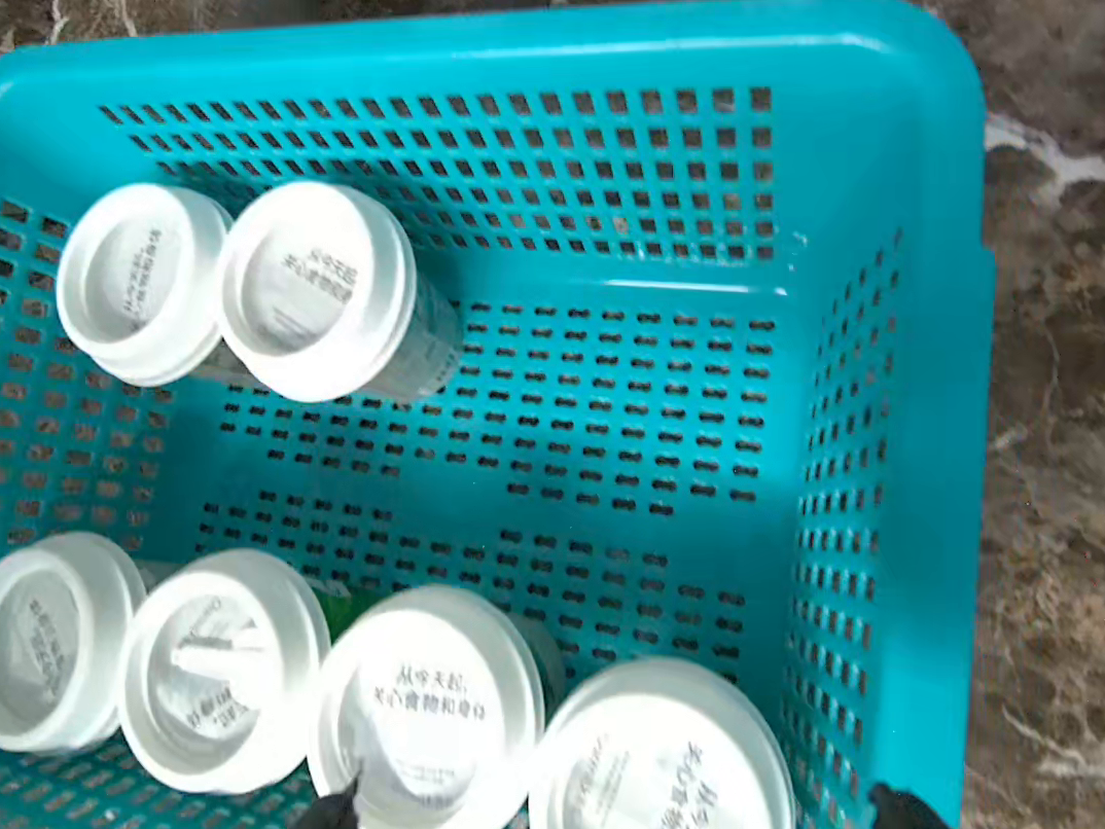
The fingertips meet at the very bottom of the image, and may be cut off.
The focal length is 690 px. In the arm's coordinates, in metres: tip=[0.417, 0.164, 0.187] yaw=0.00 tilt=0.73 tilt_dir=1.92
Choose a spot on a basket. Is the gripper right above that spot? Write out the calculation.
Basket: at (681, 190)
Spot straight below the gripper: (713, 709)
Gap right in the image ≈ -0.011 m
Gap up in the image ≈ 0.153 m
Image right, in the arm's axes = (cos(yaw), sin(yaw)) = (cos(0.00), sin(0.00)) = (1.000, 0.000)
Image up, in the arm's axes = (-sin(yaw), cos(yaw)) = (0.000, 1.000)
Move = gap right × image right + gap up × image up = -0.011 × (1.000, 0.000) + 0.153 × (0.000, 1.000) = (-0.011, 0.153) m
Target = tip + move = (0.417, 0.164) + (-0.011, 0.153) = (0.406, 0.317) m
Length of the move = √((-0.011)² + 0.153²) = 0.153 m
Lined up (within 0.02 m)? 0.153 ≥ 0.02, so no
